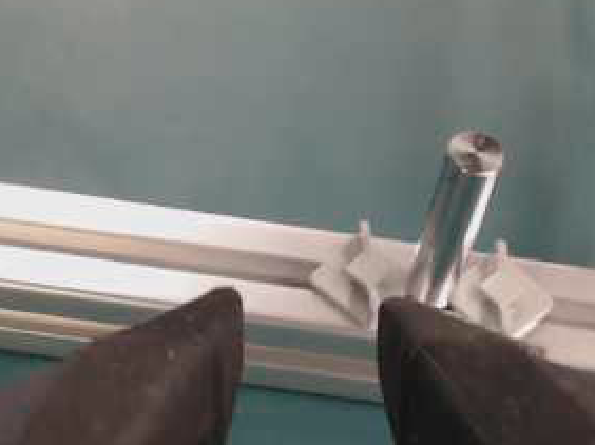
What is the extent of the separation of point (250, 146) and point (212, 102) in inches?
0.75

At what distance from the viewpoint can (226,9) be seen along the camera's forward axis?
0.41 meters

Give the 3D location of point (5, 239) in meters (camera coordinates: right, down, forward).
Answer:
(-0.073, 0.004, 0.333)

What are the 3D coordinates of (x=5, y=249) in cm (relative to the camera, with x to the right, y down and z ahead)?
(-7.1, 0.7, 32.5)

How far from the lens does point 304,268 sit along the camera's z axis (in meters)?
0.33

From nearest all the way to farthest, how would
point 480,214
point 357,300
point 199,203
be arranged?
1. point 480,214
2. point 357,300
3. point 199,203

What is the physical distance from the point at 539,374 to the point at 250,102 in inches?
11.29

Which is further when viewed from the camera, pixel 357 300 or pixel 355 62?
pixel 355 62

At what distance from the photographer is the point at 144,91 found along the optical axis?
38.9cm

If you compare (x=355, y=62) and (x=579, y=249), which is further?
(x=355, y=62)

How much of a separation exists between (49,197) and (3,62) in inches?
2.85

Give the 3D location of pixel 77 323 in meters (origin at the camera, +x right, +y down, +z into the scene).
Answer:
(-0.054, 0.025, 0.328)

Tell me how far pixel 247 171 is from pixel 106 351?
10.29 inches

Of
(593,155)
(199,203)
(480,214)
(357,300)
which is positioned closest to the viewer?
(480,214)

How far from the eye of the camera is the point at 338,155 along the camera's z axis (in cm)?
38.3

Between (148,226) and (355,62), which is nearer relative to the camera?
(148,226)

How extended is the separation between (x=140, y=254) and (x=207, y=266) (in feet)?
0.06

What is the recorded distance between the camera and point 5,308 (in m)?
0.33

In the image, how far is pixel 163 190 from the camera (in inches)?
14.49

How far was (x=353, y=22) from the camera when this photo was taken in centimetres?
41.6

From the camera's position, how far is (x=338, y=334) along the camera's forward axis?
320mm

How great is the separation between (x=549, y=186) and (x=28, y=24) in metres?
0.16

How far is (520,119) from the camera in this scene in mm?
400
